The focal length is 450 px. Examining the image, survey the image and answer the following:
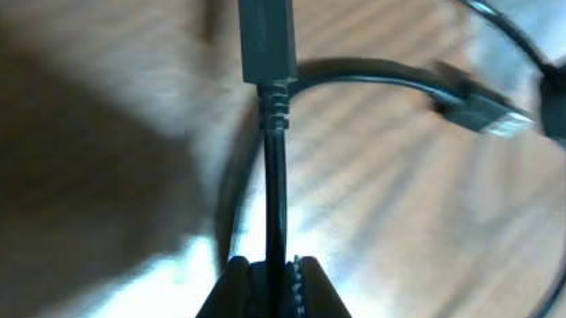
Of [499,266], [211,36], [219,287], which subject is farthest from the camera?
[499,266]

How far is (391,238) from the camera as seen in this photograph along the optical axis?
152 millimetres

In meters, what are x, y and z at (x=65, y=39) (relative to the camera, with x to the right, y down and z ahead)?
(-0.043, -0.024, 0.085)

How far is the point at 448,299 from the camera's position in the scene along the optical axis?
0.579 feet

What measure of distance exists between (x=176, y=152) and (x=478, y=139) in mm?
119

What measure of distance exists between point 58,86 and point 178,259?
1.91 inches

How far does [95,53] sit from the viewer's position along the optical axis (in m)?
0.089

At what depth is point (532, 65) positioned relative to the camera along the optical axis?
0.182 meters

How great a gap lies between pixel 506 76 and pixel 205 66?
12.7 cm

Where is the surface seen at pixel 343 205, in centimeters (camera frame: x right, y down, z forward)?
(1.8, 1.4, 13.6)

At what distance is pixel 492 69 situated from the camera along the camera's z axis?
0.167 metres

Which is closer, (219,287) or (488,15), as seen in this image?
(219,287)

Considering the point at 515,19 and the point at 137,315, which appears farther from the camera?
the point at 515,19

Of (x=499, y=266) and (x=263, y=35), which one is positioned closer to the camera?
(x=263, y=35)

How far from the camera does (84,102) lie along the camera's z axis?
9.0 centimetres

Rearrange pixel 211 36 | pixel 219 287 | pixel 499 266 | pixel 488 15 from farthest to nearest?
pixel 499 266, pixel 488 15, pixel 211 36, pixel 219 287

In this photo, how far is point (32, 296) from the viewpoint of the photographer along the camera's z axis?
9.2cm

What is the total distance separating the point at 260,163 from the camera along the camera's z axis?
116 mm

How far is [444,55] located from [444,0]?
0.71 inches

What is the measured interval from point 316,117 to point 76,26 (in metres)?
0.065

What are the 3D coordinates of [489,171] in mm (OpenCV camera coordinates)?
(81, 5, 177)

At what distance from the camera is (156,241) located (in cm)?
10.5

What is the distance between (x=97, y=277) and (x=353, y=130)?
0.257 ft
